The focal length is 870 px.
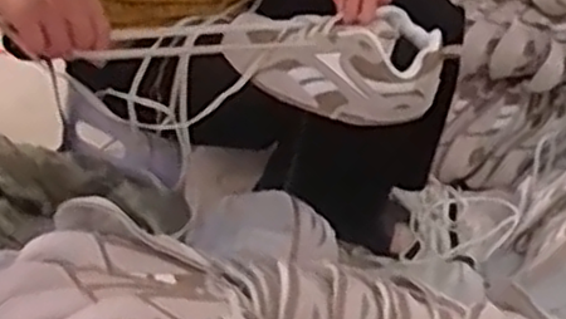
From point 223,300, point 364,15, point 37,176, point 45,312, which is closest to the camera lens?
point 45,312

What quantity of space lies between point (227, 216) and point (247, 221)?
48 mm

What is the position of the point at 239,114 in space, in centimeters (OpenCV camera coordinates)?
(-5.0, -5.2, 101.9)

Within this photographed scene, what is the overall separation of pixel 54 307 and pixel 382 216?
2.267 ft

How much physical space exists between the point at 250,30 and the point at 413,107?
197 millimetres

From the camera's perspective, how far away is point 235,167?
131.3cm

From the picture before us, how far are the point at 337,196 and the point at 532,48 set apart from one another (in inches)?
17.29

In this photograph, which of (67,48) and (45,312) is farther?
(67,48)

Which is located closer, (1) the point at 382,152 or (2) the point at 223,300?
(2) the point at 223,300

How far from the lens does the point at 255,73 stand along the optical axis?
0.96 meters

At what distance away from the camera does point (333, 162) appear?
39.89 inches

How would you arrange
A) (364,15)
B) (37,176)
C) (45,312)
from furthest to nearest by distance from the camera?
(37,176)
(364,15)
(45,312)

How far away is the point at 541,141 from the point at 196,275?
29.79 inches

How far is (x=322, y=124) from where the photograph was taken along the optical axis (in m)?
0.99

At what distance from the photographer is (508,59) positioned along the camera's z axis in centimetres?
128.7

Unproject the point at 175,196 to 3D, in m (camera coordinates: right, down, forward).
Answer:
(-0.135, 0.047, 1.113)

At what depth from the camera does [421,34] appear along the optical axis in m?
0.97

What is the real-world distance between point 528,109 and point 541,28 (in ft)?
0.43

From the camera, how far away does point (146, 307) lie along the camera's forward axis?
0.64 meters

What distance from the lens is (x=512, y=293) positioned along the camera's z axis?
109.5 cm

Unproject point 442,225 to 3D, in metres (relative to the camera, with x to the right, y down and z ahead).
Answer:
(0.231, 0.096, 1.256)

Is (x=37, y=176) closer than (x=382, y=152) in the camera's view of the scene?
No

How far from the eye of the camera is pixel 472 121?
1354 millimetres
